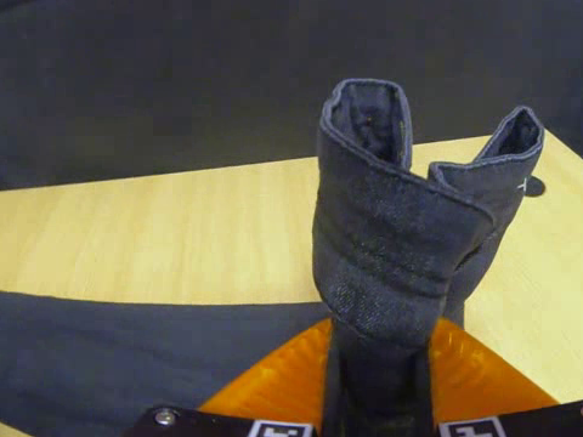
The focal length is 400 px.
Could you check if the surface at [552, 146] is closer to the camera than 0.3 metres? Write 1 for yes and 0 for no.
0
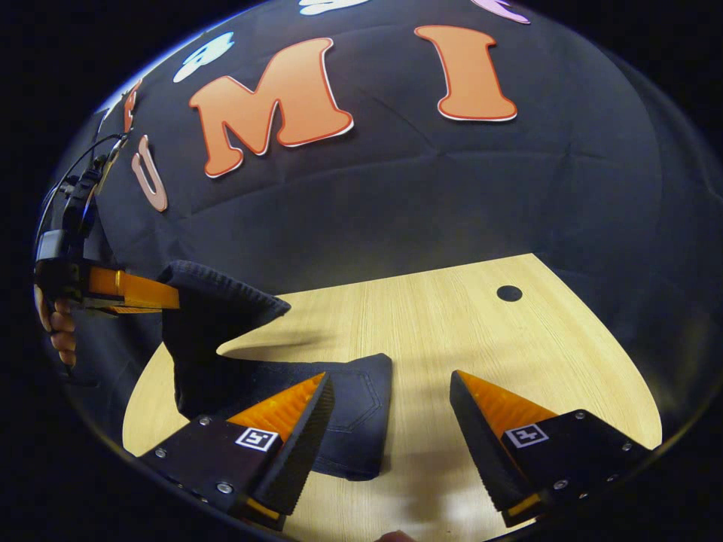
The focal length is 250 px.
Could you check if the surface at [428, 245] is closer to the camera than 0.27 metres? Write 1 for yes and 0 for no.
0
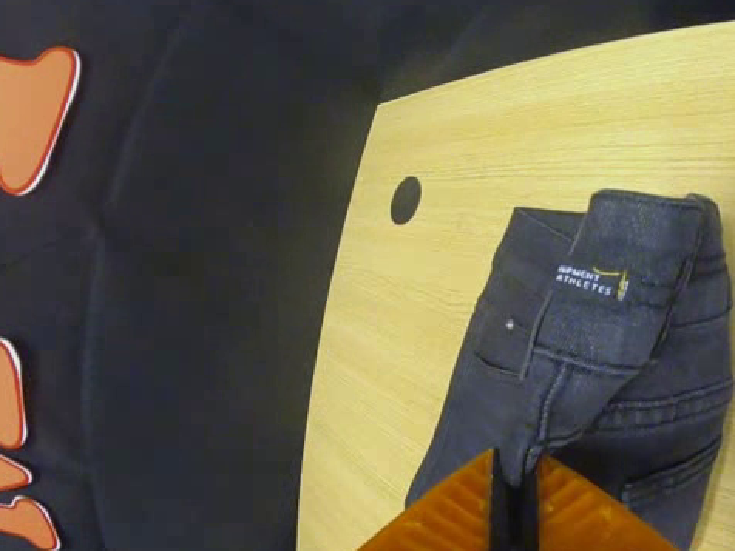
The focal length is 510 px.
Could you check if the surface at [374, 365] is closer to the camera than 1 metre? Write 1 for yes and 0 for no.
1
